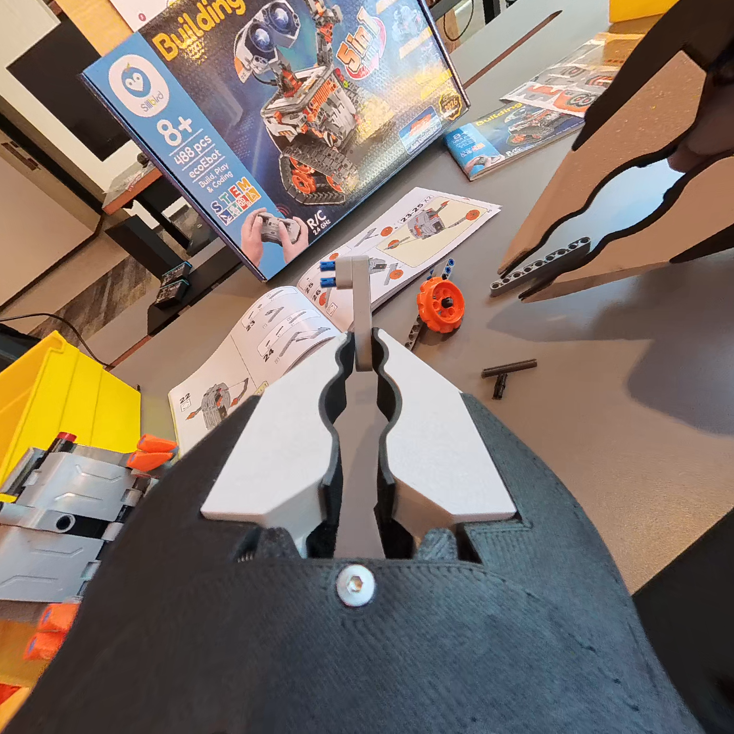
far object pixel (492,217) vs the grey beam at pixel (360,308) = pixel (492,217)
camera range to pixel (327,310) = 30.6cm
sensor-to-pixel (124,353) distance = 47.5cm
